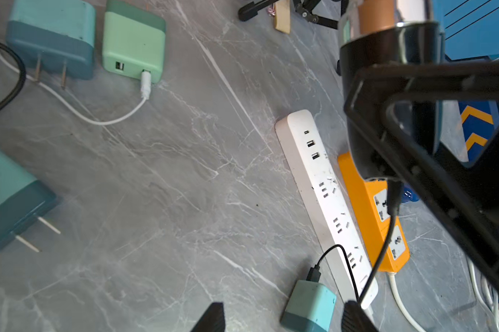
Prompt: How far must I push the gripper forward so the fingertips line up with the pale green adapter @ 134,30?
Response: 6.0 inches.

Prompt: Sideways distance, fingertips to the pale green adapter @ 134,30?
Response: Left 4.6 inches.

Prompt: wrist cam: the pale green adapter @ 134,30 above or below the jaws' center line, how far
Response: Up 3.8 inches.

